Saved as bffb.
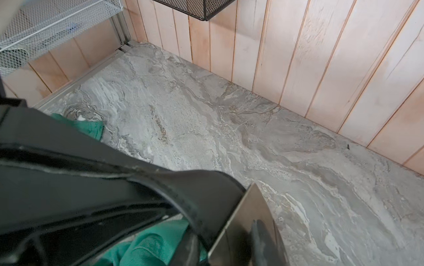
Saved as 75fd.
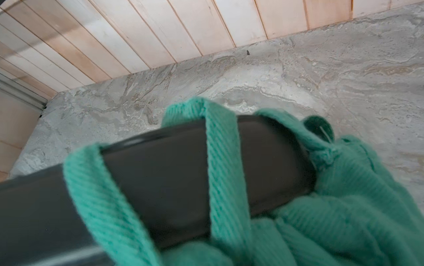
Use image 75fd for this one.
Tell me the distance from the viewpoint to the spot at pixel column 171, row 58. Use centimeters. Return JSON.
{"value_cm": 50}
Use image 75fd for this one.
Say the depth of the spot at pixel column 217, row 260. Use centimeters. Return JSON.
{"value_cm": 5}
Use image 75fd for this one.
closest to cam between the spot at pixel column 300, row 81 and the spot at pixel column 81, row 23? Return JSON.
{"value": "spot at pixel column 300, row 81"}
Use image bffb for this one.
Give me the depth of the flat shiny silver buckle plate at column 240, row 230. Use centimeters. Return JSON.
{"value_cm": 10}
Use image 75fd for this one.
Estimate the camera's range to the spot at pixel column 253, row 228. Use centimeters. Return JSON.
{"value_cm": 6}
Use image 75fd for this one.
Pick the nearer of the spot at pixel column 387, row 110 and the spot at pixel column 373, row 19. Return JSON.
{"value": "spot at pixel column 387, row 110"}
